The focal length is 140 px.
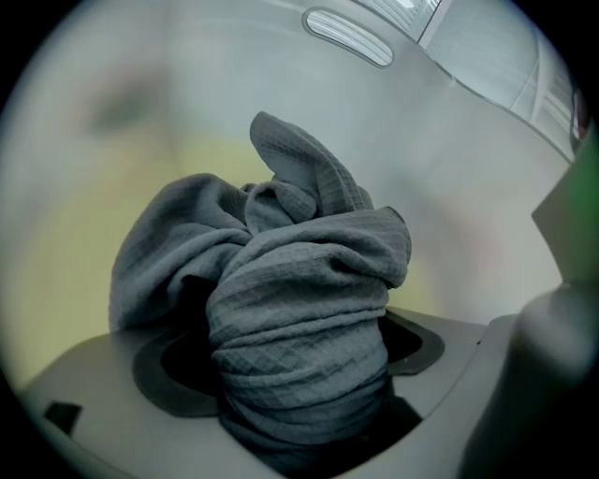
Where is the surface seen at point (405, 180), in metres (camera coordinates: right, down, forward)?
(0.526, -0.300, 0.570)

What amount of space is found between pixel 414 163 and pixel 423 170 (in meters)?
0.101

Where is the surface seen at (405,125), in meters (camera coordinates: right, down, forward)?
(0.394, -0.426, 0.361)

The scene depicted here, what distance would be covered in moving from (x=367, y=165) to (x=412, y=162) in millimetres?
285

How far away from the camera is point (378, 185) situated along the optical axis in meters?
0.570

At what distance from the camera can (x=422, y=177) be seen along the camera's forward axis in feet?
1.885

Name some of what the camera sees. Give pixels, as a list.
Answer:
- cloth (310, 271)

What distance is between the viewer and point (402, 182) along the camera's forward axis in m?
0.578

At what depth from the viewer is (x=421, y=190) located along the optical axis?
546mm

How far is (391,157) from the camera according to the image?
48.8cm

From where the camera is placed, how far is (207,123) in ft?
0.983

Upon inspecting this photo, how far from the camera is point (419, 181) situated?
0.567 metres

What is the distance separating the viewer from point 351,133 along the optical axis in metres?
0.387
